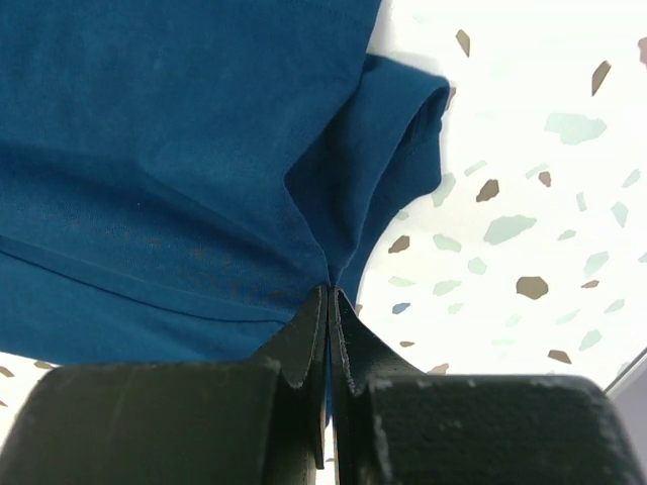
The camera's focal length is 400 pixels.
Distance from the spot at pixel (394, 99) to the spot at pixel (539, 108)? (Unit: centimeters) Tell me briefly.
Answer:
I get 6.3cm.
Depth estimate for the spot at pixel (394, 99), please. (Unit: centimeters) Tell me briefly.
Answer:
Approximately 15.8cm.
Depth estimate for the spot at pixel (539, 108), please. (Unit: centimeters) Tell me briefly.
Answer:
About 16.6cm from the camera.
Of the spot at pixel (368, 254) and the spot at pixel (300, 102), which has the smaller depth? Tell me briefly.
Answer:
It's the spot at pixel (300, 102).
Estimate how far from the lens the spot at pixel (371, 196) is. (Unit: centimeters) Tell me briefly.
Answer:
Roughly 17.2cm.
how far away is the spot at pixel (371, 196) from the spot at pixel (132, 172)
(Unit: centimeters) Tell me briefly.
Answer:
Looks like 11.0cm.
